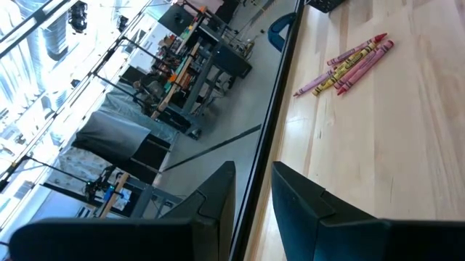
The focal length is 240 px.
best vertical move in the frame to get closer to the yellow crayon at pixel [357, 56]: up
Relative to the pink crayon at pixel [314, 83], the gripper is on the left.
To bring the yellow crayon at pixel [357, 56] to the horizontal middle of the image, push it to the left.
